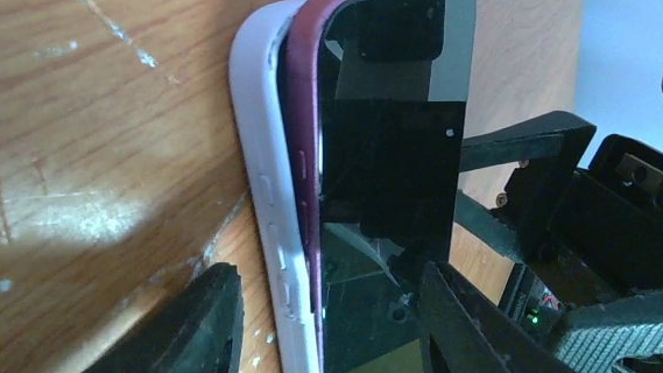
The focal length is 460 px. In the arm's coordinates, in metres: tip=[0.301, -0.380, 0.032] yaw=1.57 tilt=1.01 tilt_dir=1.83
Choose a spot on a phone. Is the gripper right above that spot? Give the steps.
Phone: at (376, 67)
Where the gripper would land: (301, 279)
Gap right in the picture ≈ 0.015 m
Gap up in the picture ≈ 0.046 m
Picture right, in the arm's axes = (cos(yaw), sin(yaw)) = (cos(1.57), sin(1.57)) = (0.001, 1.000)
Picture up, in the arm's axes = (-sin(yaw), cos(yaw)) = (-1.000, 0.001)
Move = gap right × picture right + gap up × picture up = 0.015 × (0.001, 1.000) + 0.046 × (-1.000, 0.001) = (-0.046, 0.015) m
New position = tip + move = (0.301, -0.380) + (-0.046, 0.015) = (0.255, -0.365) m
Distance to move = √((-0.046)² + 0.015²) = 0.048 m
Lined up (within 0.02 m)? 0.048 ≥ 0.02, so no
